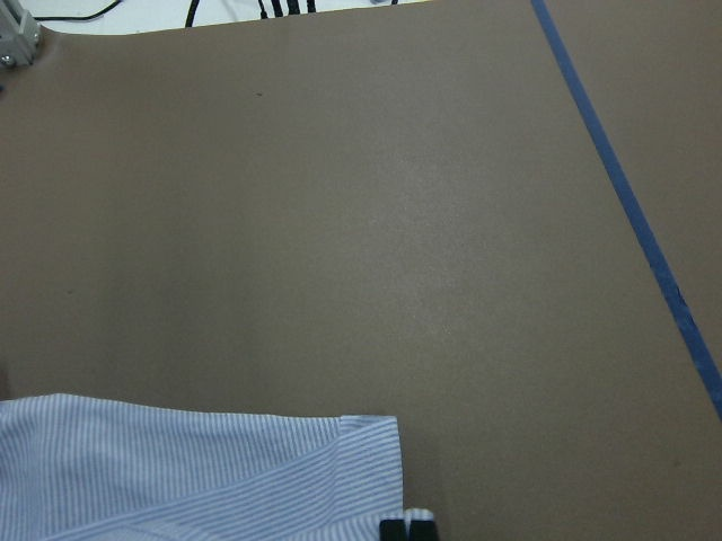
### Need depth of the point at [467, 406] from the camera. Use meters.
roughly 0.255 meters

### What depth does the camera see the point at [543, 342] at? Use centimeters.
roughly 27.1 centimeters

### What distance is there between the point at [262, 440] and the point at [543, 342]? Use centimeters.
roughly 14.9 centimeters

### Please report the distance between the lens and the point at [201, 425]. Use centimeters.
roughly 25.1 centimeters

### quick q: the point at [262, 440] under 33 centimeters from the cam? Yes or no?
yes

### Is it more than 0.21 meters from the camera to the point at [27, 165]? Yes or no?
yes

